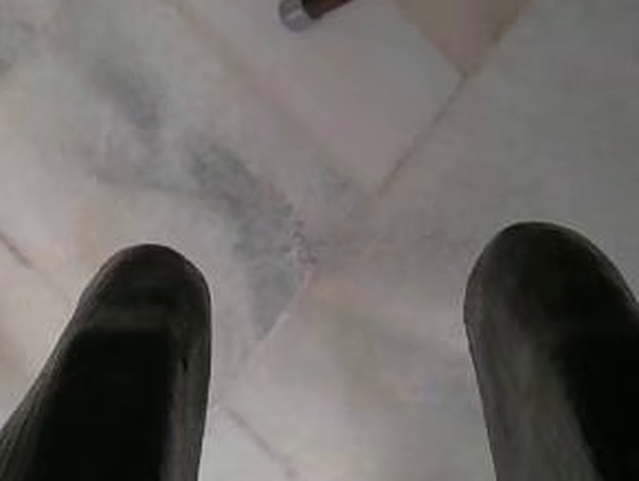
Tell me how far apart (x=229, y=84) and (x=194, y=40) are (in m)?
0.045

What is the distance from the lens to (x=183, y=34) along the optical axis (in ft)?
2.293

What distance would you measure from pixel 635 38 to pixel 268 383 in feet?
1.251

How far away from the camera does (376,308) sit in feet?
2.222

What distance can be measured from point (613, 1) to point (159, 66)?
35.3 cm

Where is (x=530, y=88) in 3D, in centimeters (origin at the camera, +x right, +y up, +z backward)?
(15.9, 11.5, -68.7)

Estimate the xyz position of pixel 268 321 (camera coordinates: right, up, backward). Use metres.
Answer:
(-0.039, -0.062, -0.679)

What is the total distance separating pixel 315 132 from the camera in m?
0.691

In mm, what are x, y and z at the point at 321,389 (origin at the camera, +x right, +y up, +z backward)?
(1, -112, -672)

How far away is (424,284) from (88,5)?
344 mm

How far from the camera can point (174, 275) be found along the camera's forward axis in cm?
10.1

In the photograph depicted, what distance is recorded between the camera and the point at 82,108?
69.6 cm

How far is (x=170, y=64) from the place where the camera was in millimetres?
697

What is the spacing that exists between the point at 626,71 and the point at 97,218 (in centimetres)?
42.0

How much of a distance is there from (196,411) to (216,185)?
23.78 inches

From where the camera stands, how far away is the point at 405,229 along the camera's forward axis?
68.3 cm

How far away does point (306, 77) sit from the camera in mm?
694

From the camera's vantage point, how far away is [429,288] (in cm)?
67.8
